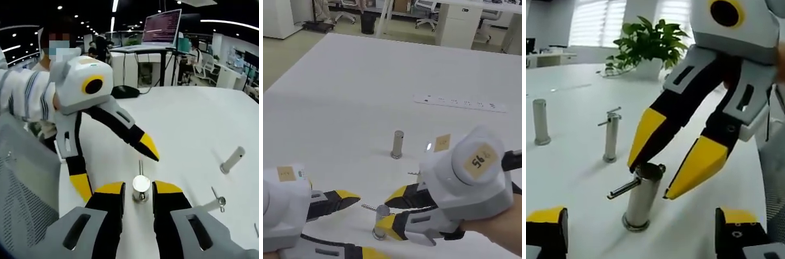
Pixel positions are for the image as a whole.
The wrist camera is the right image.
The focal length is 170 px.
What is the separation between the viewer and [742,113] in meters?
0.109

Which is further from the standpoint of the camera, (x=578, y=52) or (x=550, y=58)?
(x=578, y=52)

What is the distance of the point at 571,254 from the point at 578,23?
14.782ft

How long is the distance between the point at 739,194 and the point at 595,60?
3645 mm

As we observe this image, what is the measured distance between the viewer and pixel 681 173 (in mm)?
105

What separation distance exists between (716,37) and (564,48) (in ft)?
14.007

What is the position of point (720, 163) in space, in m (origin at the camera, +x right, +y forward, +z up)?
(0.043, 0.105, -0.021)

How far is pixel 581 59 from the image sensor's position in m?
3.405

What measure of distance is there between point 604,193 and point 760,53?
195 millimetres

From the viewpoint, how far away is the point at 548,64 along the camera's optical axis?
2.847 metres

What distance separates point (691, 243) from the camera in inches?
5.16

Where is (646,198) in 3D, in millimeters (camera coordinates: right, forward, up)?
(-6, 114, -49)

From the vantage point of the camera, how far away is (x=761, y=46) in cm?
10.0

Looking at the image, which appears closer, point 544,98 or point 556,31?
point 544,98

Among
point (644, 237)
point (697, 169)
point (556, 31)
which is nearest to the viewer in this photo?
point (697, 169)

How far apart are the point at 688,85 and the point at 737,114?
0.148 ft

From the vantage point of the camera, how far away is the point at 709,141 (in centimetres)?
10.8

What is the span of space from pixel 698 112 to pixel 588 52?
355.6cm

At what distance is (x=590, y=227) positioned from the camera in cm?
12.4

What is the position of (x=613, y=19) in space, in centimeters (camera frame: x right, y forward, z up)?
(-77.5, 285.9, 220.9)

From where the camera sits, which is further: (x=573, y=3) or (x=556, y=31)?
(x=556, y=31)

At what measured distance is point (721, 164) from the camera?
0.106m

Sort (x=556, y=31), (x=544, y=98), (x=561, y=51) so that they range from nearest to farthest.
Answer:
(x=544, y=98) < (x=561, y=51) < (x=556, y=31)
